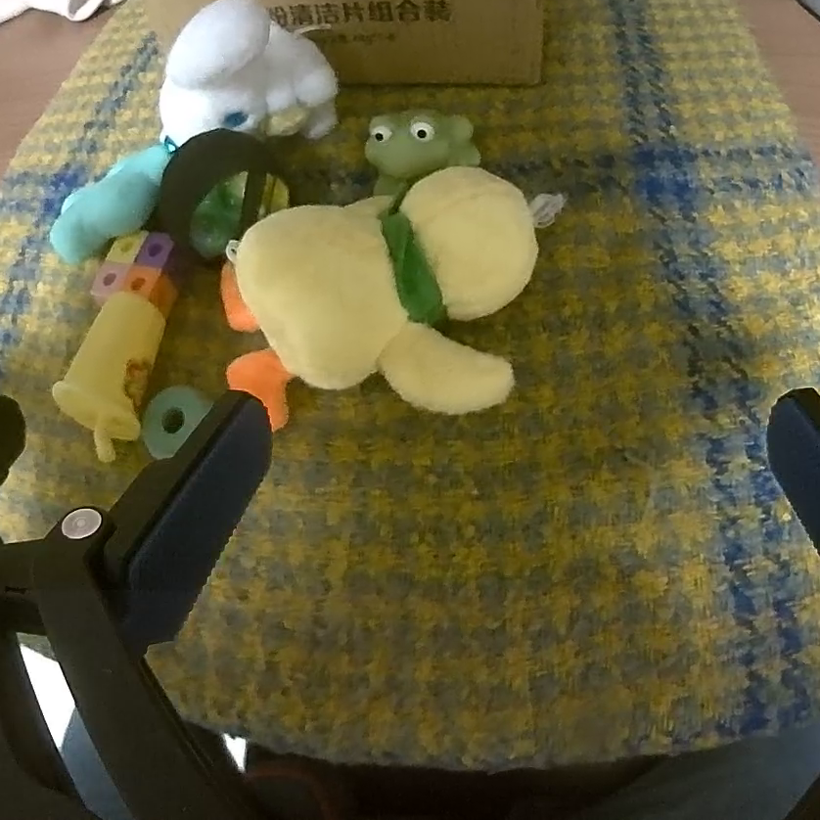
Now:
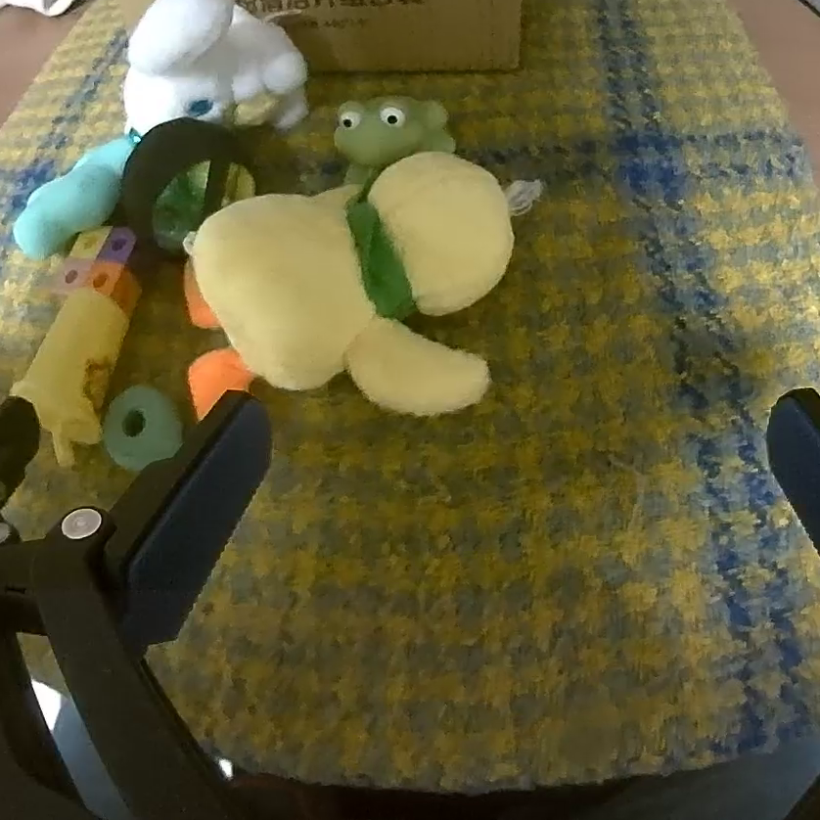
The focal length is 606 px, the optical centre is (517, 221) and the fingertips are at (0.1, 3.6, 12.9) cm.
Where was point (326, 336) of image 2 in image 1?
[362, 339]
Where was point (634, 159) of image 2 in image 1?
[650, 172]
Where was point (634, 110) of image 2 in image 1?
[651, 124]
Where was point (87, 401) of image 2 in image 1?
[127, 400]
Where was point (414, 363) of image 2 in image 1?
[444, 365]
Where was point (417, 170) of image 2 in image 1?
[448, 186]
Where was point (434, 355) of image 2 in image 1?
[463, 358]
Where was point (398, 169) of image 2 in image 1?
[430, 184]
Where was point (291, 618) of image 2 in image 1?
[323, 605]
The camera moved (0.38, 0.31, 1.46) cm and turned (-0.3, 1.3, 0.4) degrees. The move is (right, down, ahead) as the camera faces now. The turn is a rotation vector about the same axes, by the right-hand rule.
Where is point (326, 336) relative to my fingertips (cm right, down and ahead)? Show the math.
Match in image 1: (362, 339)
Lens distortion: too large to triangulate
Depth by eye ≈ 18.5 cm
Right of the camera ≈ -6.1 cm
Down from the camera ≈ 3.7 cm
Offset = (right, down, depth) − fingertips = (-6.1, 3.7, 18.5) − (0.1, 3.6, 12.9) = (-6.2, 0.1, 5.6) cm
Between the fingers? no
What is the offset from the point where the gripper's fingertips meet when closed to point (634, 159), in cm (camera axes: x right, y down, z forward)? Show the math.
Match in image 1: (650, 172)
Lens distortion: small
With the camera's turn undone = (650, 172) rotated by (0.3, -1.3, -0.4) degrees = (635, 168)
Parallax in y = 168 − 159 = 9 px, too small to triangulate
Depth by eye ≈ 28.5 cm
Right of the camera = (x − centre x) × depth / focal length = (634 − 517) × 28.5 / 606 = 5.5 cm
Down from the camera = (y − centre y) × depth / focal length = (159 − 221) × 28.5 / 606 = -2.9 cm
Offset = (right, down, depth) − fingertips = (5.5, -2.9, 28.5) − (0.1, 3.6, 12.9) = (5.4, -6.5, 15.6) cm
Between the fingers? no
